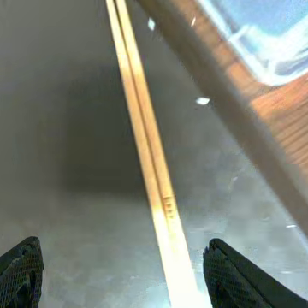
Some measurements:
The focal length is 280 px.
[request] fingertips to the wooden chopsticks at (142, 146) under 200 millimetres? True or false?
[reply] True.
